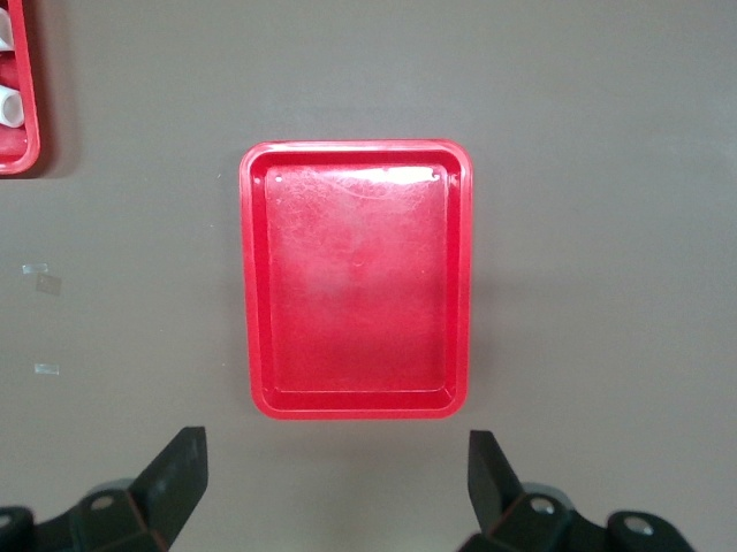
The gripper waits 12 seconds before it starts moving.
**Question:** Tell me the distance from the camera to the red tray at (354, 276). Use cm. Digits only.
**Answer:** 54.8

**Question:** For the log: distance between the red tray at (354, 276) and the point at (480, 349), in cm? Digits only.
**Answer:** 18.4

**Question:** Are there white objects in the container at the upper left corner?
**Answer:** Yes, there are.

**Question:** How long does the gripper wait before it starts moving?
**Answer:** 12 seconds

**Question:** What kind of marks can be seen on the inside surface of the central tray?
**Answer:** Pale scuffs and scratches

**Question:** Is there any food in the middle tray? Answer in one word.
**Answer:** No

